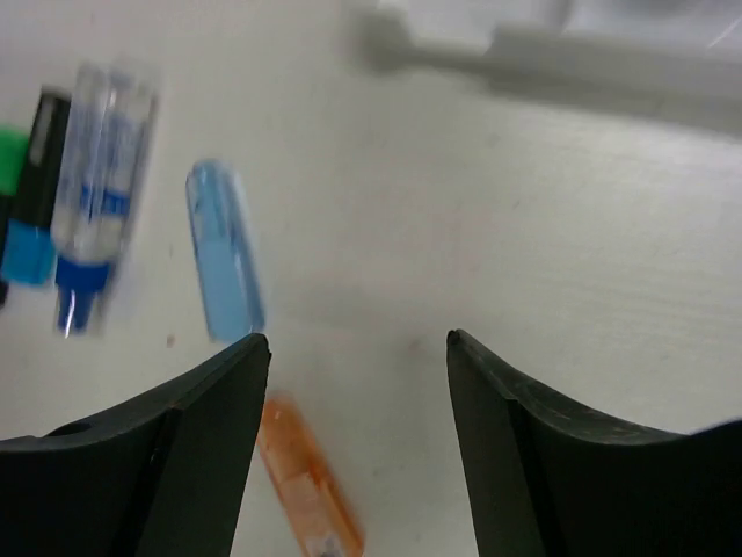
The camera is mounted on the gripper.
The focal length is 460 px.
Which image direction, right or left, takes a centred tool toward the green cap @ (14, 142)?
Left.
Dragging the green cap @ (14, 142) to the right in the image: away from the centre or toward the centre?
Toward the centre.
